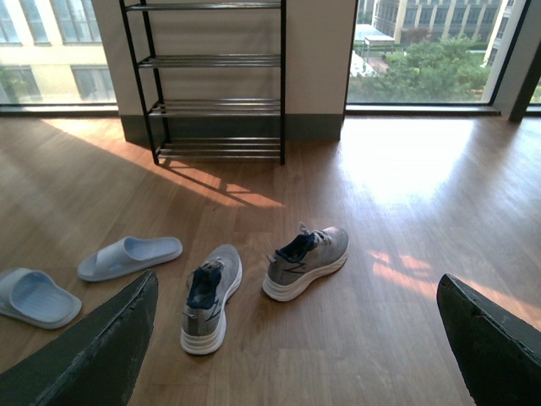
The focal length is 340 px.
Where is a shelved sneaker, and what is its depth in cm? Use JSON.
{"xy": [316, 254], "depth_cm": 75.9}
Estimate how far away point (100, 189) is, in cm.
114.0
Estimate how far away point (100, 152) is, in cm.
139.1
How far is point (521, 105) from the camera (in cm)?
163.3
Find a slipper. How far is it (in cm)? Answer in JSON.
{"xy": [32, 299], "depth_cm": 71.3}
